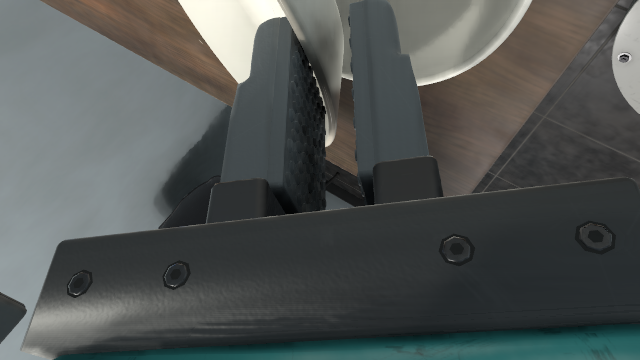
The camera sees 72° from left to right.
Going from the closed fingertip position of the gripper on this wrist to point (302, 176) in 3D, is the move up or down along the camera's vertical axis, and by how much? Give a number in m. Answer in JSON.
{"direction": "down", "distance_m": 0.032}

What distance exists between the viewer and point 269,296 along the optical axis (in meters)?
0.065

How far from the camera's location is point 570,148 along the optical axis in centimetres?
132.7

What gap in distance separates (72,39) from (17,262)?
77.8cm

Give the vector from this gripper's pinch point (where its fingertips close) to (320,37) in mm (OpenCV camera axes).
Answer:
(-4, -3, -13)

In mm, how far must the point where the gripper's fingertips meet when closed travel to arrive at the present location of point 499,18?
61

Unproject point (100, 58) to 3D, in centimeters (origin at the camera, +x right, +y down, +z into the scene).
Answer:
(-67.3, -37.3, 136.0)

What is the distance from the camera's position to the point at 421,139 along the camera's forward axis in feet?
0.269

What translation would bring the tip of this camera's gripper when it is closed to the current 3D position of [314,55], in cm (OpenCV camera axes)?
(-0.6, 0.3, -1.8)

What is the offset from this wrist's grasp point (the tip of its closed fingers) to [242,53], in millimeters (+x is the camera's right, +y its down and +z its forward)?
(-38, -22, 65)

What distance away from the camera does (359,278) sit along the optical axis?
0.063m

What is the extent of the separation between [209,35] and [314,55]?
103 mm

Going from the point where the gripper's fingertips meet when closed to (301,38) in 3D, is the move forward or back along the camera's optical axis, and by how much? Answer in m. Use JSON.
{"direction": "back", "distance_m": 0.021}

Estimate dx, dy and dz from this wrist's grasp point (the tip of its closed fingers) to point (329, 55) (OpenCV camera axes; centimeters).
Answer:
(-0.2, 0.0, -0.7)

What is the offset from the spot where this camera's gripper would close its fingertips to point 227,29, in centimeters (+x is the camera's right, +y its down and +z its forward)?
(-4.4, -3.1, 6.2)

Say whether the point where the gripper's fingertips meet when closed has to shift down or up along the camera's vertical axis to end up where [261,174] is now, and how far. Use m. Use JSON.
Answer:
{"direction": "down", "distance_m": 0.032}

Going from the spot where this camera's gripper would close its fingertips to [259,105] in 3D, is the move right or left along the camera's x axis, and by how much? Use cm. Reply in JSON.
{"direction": "left", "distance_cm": 1.8}

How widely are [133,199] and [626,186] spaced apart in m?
2.002

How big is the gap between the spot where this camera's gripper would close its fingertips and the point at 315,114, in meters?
0.016

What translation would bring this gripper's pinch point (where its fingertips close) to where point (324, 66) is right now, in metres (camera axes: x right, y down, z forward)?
(-0.003, 0.004, -0.012)
